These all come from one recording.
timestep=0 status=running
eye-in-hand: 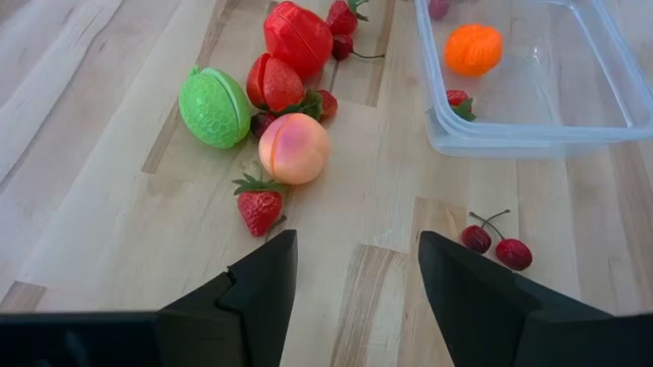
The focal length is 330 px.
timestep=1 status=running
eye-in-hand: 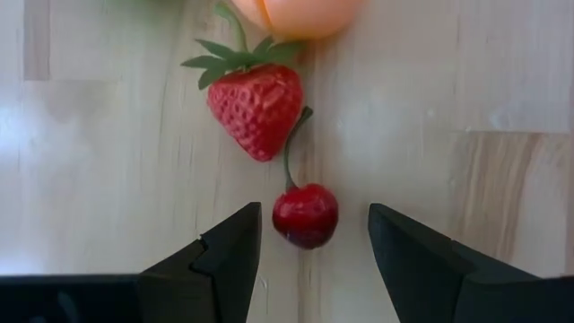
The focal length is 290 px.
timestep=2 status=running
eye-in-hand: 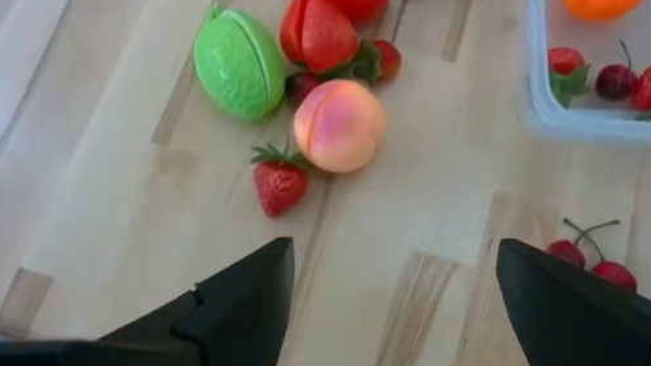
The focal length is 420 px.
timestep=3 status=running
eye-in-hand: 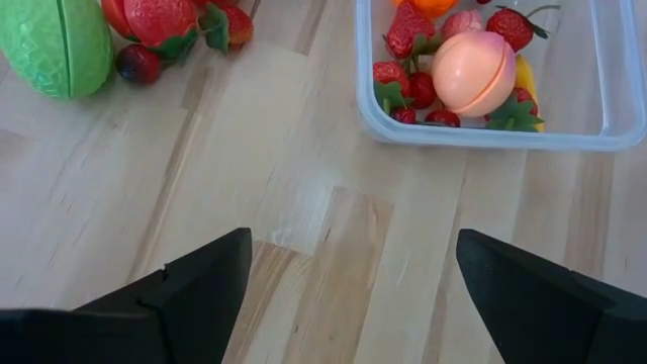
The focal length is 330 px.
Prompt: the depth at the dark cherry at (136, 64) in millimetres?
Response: 188

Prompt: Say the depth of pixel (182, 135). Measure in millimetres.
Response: 206

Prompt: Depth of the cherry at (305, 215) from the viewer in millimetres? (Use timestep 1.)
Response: 98

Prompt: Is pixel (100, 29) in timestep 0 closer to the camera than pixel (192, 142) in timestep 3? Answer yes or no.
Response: no

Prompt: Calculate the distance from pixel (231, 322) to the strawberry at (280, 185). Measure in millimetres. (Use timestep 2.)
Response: 182

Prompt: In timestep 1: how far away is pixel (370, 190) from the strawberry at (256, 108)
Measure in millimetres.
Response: 56

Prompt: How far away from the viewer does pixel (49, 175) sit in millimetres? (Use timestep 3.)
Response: 190

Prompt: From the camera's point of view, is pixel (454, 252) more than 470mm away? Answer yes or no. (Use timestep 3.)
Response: no

